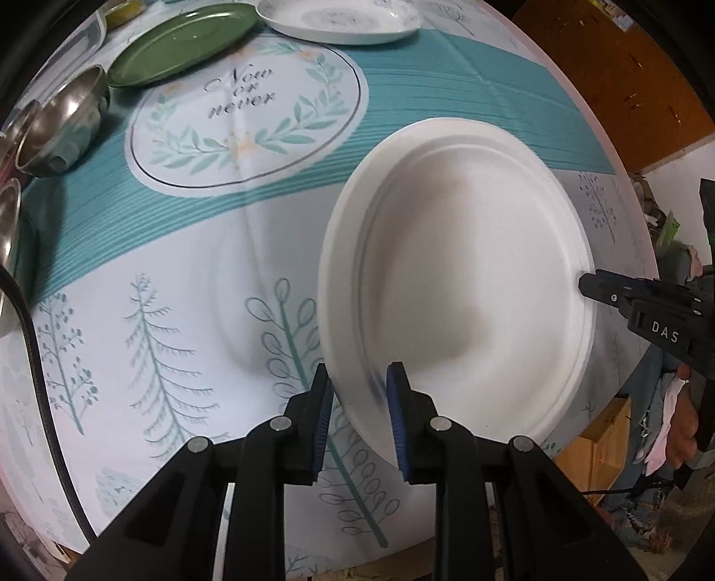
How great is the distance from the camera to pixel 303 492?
0.132m

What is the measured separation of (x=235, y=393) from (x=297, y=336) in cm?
4.7

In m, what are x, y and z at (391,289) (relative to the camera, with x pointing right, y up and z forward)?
(0.018, 0.007, 0.137)

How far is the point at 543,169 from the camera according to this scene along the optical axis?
15.0cm

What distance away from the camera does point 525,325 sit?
16.0 cm

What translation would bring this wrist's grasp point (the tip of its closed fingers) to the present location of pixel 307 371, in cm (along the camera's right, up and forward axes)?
(-2.5, -0.1, 1.0)

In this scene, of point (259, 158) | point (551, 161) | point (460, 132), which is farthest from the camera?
point (551, 161)

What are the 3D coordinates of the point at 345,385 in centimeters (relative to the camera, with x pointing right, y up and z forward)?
(-0.5, -3.6, 11.8)

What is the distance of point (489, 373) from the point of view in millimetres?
152

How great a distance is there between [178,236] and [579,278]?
0.930ft

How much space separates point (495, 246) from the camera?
155 millimetres

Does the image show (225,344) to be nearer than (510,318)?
Yes

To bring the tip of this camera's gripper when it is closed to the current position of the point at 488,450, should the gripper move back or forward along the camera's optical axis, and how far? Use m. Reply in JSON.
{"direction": "back", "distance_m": 0.064}

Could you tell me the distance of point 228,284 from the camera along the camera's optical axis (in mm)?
138

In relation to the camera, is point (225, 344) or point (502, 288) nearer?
point (225, 344)

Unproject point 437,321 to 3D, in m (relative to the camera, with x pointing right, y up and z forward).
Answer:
(0.044, -0.010, 0.144)

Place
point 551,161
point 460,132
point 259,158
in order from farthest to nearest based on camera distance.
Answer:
1. point 551,161
2. point 259,158
3. point 460,132

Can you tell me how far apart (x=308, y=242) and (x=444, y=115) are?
0.159 m

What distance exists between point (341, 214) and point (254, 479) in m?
0.105

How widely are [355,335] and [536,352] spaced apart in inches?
5.29

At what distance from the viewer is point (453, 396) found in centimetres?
14.5

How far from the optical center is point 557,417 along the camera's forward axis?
149mm

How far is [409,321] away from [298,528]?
0.484ft

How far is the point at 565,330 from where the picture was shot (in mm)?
166

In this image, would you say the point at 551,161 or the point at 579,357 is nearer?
the point at 579,357

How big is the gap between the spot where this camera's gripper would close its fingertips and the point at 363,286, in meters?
0.043

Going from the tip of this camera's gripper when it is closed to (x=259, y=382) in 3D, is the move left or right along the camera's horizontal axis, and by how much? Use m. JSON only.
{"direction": "left", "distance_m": 0.051}
